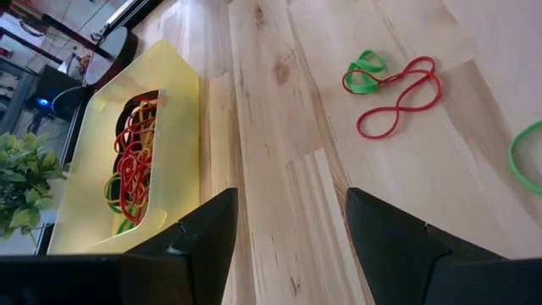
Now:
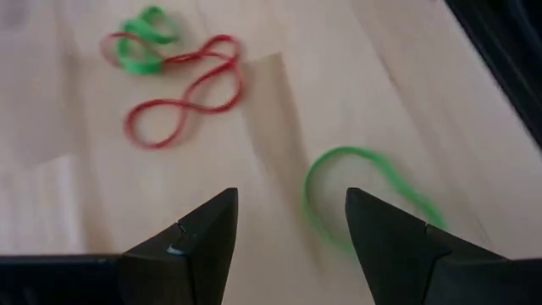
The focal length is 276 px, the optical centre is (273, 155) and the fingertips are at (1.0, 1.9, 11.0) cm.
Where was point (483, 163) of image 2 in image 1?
out of view
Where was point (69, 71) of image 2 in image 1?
[314, 100]
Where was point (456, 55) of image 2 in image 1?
out of view
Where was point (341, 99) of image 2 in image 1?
out of view
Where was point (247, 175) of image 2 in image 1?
[454, 152]
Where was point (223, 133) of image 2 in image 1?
[430, 123]
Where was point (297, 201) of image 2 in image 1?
[507, 169]
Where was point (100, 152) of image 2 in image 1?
[342, 145]
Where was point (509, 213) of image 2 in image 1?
out of view
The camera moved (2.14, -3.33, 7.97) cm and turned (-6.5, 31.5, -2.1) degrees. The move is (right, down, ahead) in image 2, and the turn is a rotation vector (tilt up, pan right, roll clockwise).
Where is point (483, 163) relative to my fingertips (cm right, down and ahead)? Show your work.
In image 1: out of view, so can't triangulate
Depth ≈ 13.0 cm
Right of the camera ≈ 10.1 cm
Down from the camera ≈ 0.4 cm
From the fingertips = (right, down, depth) − fingertips = (10.1, 0.4, 13.0) − (1.0, 1.9, 11.0) = (9.1, -1.5, 2.0) cm
Between the fingers? no
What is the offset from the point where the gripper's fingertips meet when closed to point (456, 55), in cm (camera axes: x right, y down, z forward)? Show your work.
In image 1: out of view, so can't triangulate
Depth ≈ 14.6 cm
Right of the camera ≈ 9.8 cm
Down from the camera ≈ -5.4 cm
From the fingertips = (right, down, depth) − fingertips = (9.8, -5.4, 14.6) − (1.0, 1.9, 11.0) = (8.8, -7.3, 3.6) cm
Between the fingers? no
